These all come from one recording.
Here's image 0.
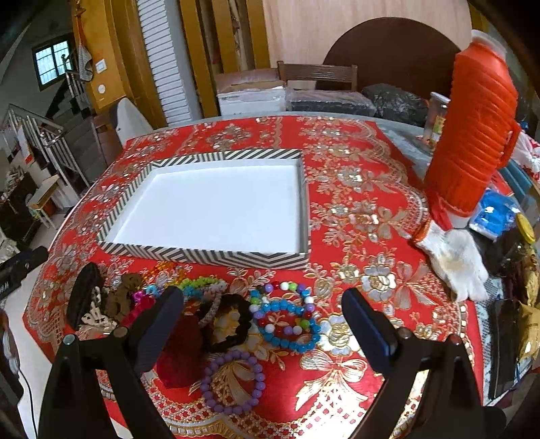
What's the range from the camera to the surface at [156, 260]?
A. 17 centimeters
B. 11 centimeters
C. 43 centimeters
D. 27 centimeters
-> D. 27 centimeters
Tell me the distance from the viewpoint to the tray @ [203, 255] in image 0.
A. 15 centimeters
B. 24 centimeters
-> B. 24 centimeters
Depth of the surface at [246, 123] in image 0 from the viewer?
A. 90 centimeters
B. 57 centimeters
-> B. 57 centimeters
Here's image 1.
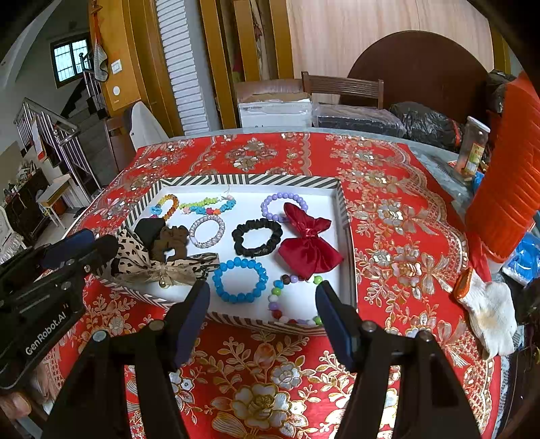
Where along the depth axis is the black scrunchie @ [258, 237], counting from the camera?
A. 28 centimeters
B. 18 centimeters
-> A. 28 centimeters
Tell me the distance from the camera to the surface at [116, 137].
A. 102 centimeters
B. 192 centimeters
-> A. 102 centimeters
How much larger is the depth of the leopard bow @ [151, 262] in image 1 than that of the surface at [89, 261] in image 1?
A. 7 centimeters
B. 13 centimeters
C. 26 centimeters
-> B. 13 centimeters
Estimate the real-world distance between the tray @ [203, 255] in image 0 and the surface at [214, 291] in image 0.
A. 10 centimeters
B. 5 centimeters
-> B. 5 centimeters
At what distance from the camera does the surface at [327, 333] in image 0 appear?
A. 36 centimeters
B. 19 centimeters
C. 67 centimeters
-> B. 19 centimeters
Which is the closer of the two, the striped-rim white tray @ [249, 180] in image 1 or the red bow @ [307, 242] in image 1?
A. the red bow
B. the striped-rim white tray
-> A. the red bow
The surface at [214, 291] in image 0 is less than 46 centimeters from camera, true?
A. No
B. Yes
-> B. Yes
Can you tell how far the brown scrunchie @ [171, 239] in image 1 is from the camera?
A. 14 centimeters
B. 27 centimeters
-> B. 27 centimeters
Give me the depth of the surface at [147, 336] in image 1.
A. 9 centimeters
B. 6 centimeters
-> B. 6 centimeters
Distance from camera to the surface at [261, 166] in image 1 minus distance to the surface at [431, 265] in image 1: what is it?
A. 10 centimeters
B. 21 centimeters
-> B. 21 centimeters
